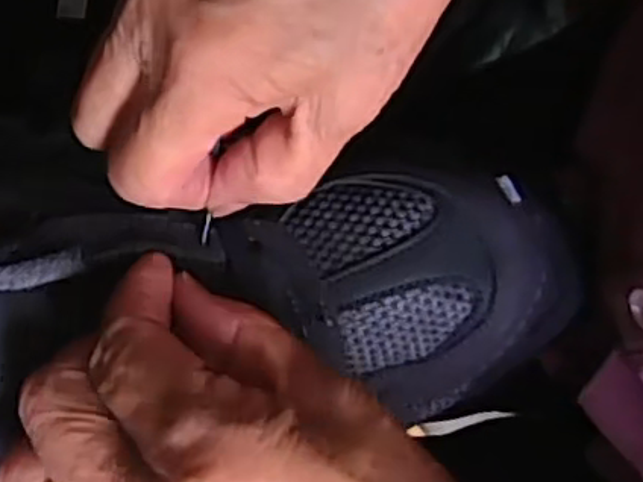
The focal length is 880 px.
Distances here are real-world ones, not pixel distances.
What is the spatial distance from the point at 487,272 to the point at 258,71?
116 mm

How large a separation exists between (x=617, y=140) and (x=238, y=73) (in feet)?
0.561

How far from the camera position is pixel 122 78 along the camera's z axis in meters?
0.235

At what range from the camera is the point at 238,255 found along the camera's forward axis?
11.23 inches

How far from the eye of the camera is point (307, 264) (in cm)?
29.0

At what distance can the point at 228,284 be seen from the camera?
279 millimetres

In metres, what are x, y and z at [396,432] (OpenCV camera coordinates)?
(0.017, 0.047, 0.233)

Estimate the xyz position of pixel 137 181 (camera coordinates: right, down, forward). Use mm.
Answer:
(-50, -16, 238)

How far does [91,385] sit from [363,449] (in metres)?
0.069

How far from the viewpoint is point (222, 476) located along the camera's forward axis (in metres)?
0.199

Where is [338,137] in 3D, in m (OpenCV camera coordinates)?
(0.004, -0.029, 0.250)

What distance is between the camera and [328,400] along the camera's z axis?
23.4 cm

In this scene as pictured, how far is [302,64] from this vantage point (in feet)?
0.726

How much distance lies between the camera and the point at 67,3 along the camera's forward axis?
0.744m

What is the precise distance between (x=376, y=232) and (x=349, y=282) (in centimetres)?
1.9

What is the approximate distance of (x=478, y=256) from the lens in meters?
0.299

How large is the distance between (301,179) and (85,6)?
56.7 centimetres
